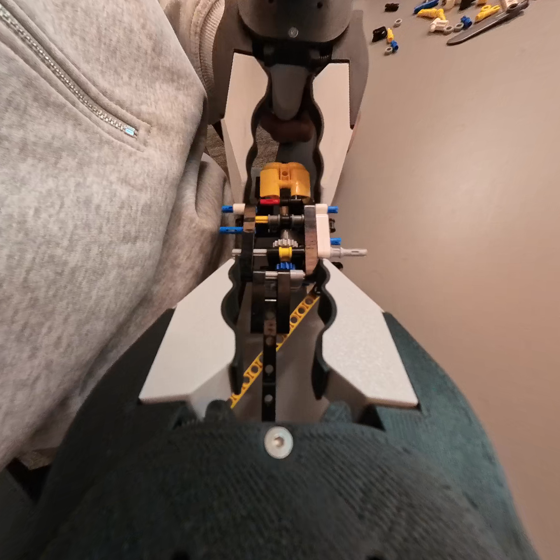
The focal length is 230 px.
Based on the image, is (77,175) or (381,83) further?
(381,83)

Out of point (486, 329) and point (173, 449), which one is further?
point (486, 329)

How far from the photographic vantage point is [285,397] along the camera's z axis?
17.5cm

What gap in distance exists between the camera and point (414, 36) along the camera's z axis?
257 millimetres

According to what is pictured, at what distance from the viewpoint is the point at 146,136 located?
0.575ft

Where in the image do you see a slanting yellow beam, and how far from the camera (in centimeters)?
(255, 369), 15.3 centimeters

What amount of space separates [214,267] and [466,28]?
348 millimetres

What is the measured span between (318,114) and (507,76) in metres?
0.188

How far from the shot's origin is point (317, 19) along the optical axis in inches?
5.81

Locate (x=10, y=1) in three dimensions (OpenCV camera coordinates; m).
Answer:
(-0.136, -0.141, 0.119)

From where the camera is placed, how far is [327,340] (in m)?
0.079

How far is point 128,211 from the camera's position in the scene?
0.154m

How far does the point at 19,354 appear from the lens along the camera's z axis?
109 millimetres

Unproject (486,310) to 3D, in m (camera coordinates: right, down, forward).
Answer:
(0.134, 0.020, 0.153)

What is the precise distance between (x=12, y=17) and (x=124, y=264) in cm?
13.3

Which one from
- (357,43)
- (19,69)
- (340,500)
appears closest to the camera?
(340,500)

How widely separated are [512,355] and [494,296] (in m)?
0.037

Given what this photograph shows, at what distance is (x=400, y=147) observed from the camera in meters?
0.216
